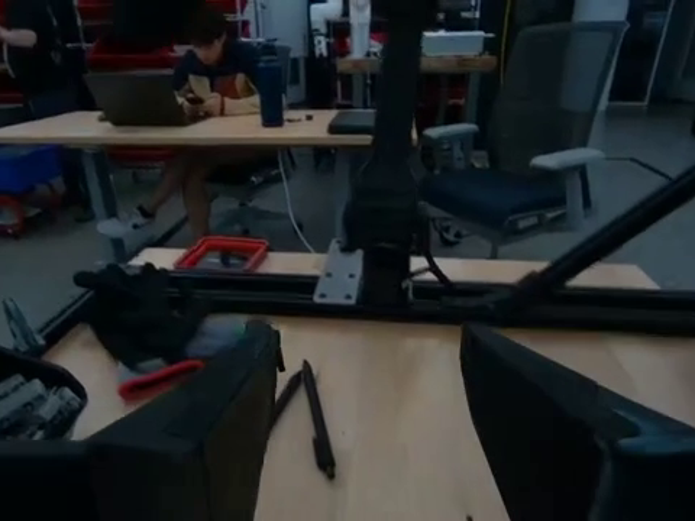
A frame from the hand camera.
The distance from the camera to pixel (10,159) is 259 cm.
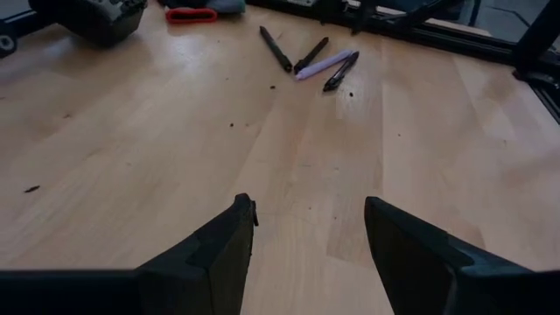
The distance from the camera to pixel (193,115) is 30 cm.
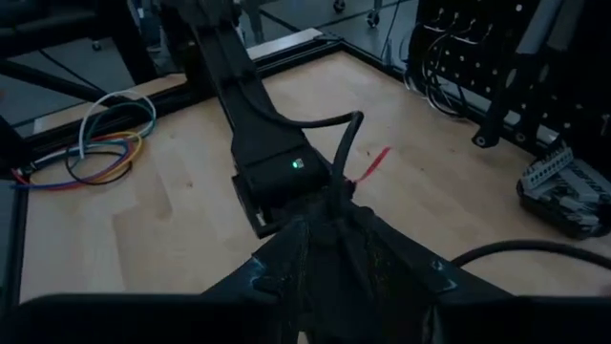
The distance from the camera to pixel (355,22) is 311 cm.
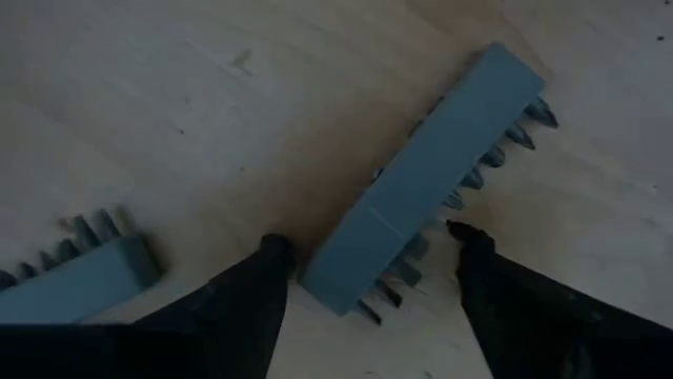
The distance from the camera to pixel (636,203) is 9 cm.
